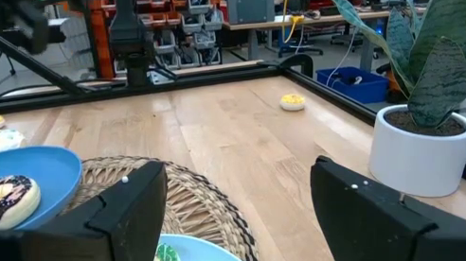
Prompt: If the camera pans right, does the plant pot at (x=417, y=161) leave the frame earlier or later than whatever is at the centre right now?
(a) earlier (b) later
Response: b

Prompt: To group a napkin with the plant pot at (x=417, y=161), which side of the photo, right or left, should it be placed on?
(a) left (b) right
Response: b

